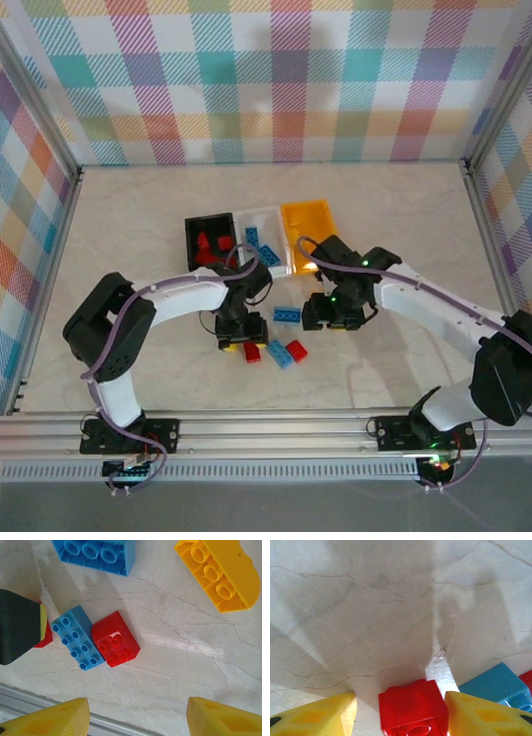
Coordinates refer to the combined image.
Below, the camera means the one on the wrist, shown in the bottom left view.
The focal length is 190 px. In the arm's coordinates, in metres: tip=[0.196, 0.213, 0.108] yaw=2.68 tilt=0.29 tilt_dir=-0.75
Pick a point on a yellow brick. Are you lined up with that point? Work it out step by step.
Yellow brick: pixel (219, 568)
Spot straight below the gripper: (164, 636)
Error right in the picture ~ 0.038 m
Error up in the picture ~ 0.063 m
Picture right, in the arm's axes = (cos(yaw), sin(yaw)) = (cos(2.68), sin(2.68)) = (-0.895, 0.445)
Picture up, in the arm's axes = (-sin(yaw), cos(yaw)) = (-0.445, -0.895)
Move = error right * picture right + error up * picture up = 0.038 * (-0.895, 0.445) + 0.063 * (-0.445, -0.895) = (-0.062, -0.039) m
New position = tip + move = (0.196, 0.213) + (-0.062, -0.039) = (0.134, 0.174) m
Distance to move = sqrt((-0.062)**2 + (-0.039)**2) = 0.073 m
Lined up (within 0.02 m)? 0.073 >= 0.02, so no
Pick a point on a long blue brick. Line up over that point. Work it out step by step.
Long blue brick: pixel (94, 547)
Spot straight below the gripper: (164, 636)
Error right in the picture ~ -0.049 m
Error up in the picture ~ 0.079 m
Picture right, in the arm's axes = (cos(yaw), sin(yaw)) = (cos(2.68), sin(2.68)) = (-0.895, 0.445)
Picture up, in the arm's axes = (-sin(yaw), cos(yaw)) = (-0.445, -0.895)
Move = error right * picture right + error up * picture up = -0.049 * (-0.895, 0.445) + 0.079 * (-0.445, -0.895) = (0.009, -0.093) m
New position = tip + move = (0.196, 0.213) + (0.009, -0.093) = (0.205, 0.120) m
Distance to move = sqrt(0.009**2 + (-0.093)**2) = 0.093 m
Lined up before moving (within 0.02 m)? 0.093 >= 0.02, so no
